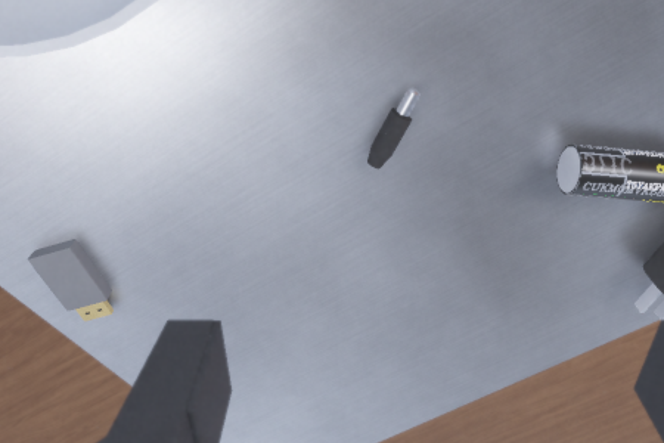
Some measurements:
Question: gripper to the plug at (393, 130) move?? left right up down fwd back
I need it in meters. No need to be exact. Leave out the unit. Positive means right and down and forward.
Answer: (0.00, -0.01, 0.10)

Question: Are my finger tips less than 0.1 meters off from the plug at (73, 279)?
Answer: no

Question: How far is it, along the gripper's heading, from the fingertips to the battery at (649, 176) in meters? No need to be exact. Leave out the unit.
Answer: 0.10

Question: Is the target, the battery at (649, 176), left or right of where the fingers are?
Answer: right

